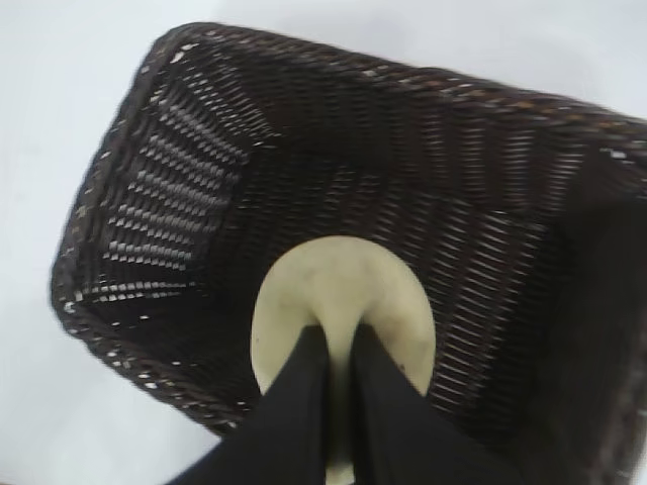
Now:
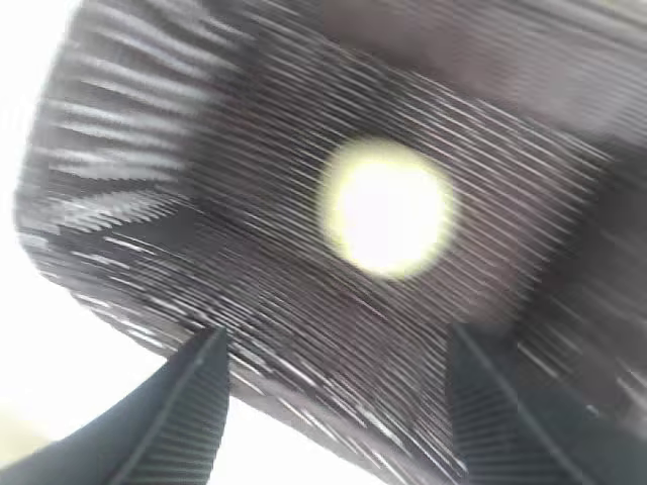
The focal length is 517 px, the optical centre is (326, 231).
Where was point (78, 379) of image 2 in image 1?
[54, 414]
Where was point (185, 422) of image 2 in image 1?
on the gripper
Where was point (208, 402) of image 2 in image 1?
on the gripper
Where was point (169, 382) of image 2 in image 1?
on the gripper
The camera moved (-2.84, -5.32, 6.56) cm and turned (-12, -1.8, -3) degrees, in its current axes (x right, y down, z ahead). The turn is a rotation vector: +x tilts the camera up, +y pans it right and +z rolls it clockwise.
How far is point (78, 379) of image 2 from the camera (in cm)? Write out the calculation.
Same point in image 1: (54, 414)
Lens distortion: small
Corrected for the turn = (54, 414) rotated by (12, 1.8, 3) degrees = (80, 284)
Shift in y = 284 - 379 = -95 px
Pixels from centre = 284 - 231 = 53 px
Depth = (focal length * move down - pixels from centre * move ahead) / shift = (517 * (-5.32) - 53 * 6.56) / (-95) = (-2750.44 - 347.68) / (-95) = -3098.12 / (-95) = 32.6 cm
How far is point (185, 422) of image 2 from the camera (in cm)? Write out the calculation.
Same point in image 1: it moves with the camera, so can't triangulate
Depth by eye ~ 9.1 cm
